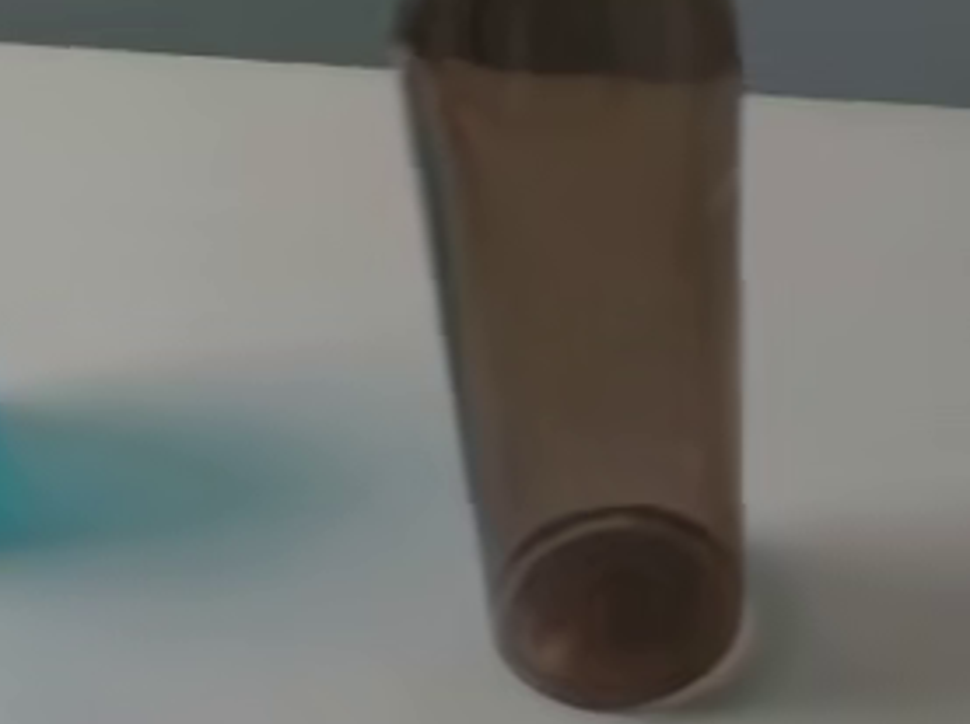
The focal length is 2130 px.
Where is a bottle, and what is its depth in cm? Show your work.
Pixel: (576, 323)
Opposite edges: (437, 273), (738, 271)
Span in the image = √((738 − 437)² + (273 − 271)²) = 301 px
Actual span ≈ 5.8 cm
Depth = focal length × actual span ÷ span in the image = 2130 × 5.8 ÷ 301 = 41.0 cm
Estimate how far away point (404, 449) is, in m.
0.55
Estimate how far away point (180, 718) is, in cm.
49.3
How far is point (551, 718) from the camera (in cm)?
49.0
